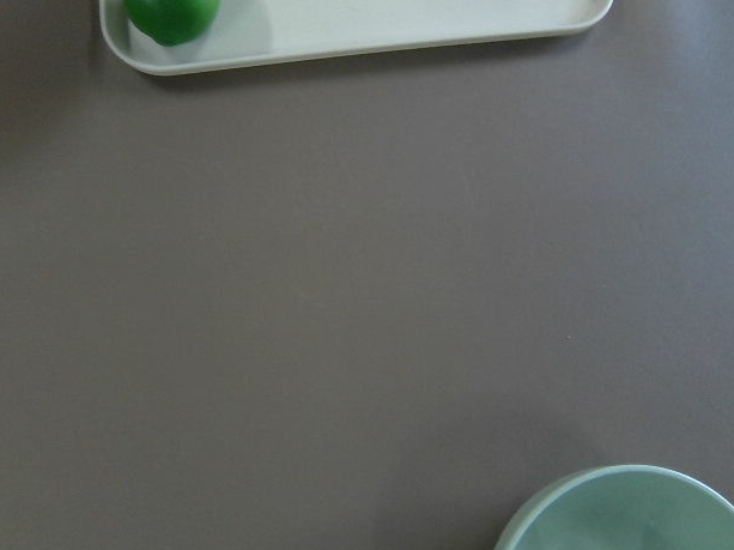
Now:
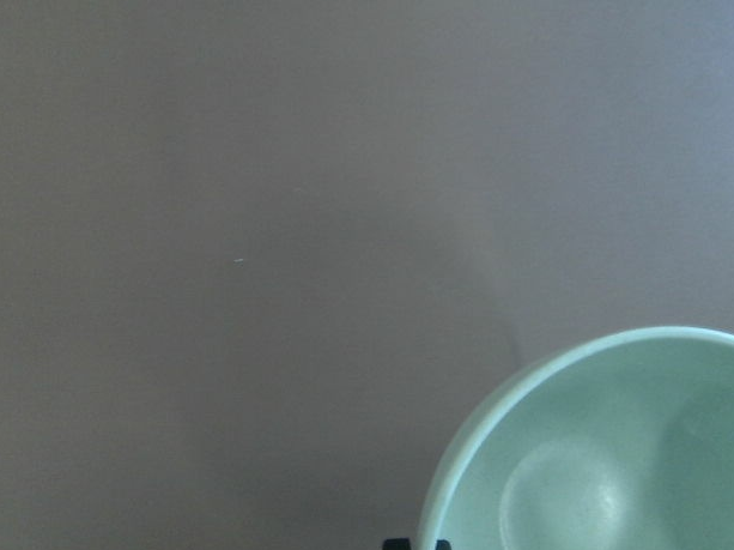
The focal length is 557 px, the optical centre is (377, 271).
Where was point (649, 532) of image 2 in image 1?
out of view
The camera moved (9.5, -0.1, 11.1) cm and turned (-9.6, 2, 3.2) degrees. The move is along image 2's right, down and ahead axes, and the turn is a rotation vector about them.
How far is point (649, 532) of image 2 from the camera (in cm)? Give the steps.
In image 1: out of view, so can't triangulate
Depth by eye ≈ 18.9 cm
